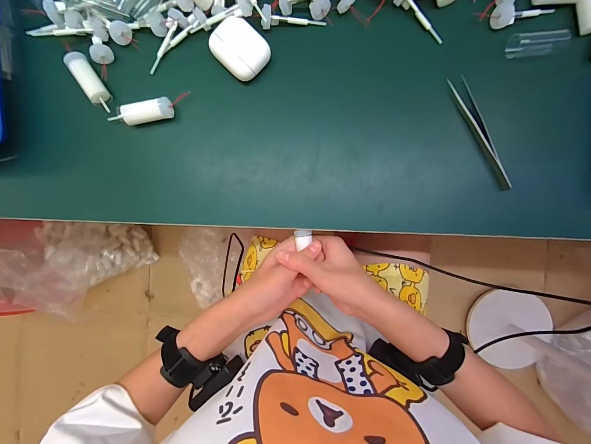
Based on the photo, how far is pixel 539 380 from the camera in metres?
1.058

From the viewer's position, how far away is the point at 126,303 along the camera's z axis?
1073 millimetres

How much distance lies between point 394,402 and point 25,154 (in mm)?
462

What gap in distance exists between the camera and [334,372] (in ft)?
0.919

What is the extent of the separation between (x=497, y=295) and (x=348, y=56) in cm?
111.3

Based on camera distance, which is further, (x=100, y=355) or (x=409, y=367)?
(x=100, y=355)

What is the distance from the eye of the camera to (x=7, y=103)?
30.1 centimetres

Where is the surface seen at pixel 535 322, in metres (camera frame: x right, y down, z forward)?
(0.911, 0.380, 1.022)

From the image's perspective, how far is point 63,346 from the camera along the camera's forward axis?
1074 mm

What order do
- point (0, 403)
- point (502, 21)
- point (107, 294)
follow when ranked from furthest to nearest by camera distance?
point (0, 403)
point (107, 294)
point (502, 21)

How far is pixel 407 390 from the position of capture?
250 mm

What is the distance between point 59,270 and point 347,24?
3.428ft

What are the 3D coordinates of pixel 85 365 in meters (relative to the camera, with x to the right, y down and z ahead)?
(-0.854, 0.583, 1.094)

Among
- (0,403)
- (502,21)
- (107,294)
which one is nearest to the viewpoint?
(502,21)

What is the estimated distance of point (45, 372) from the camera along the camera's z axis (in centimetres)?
107.3

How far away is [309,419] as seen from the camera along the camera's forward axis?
20.1cm

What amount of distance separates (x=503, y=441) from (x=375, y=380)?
13.4 cm

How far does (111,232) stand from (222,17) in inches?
34.73

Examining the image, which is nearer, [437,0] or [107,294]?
[437,0]

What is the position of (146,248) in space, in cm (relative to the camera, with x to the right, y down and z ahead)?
(-56.2, 10.2, 101.6)

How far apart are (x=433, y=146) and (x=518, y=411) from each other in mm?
291

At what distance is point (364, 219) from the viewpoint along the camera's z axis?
299mm

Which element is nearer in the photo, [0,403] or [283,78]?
[283,78]
